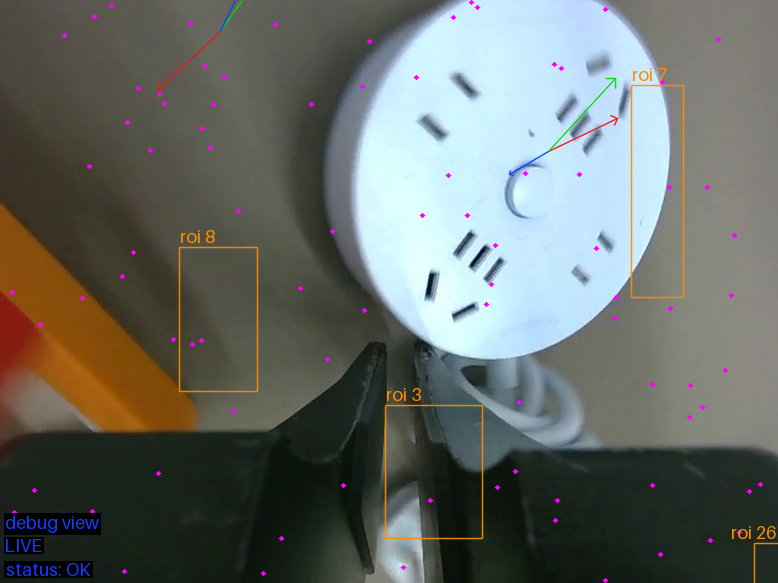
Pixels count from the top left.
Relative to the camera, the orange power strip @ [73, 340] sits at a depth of 104 mm.
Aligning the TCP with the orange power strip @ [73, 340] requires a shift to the left.
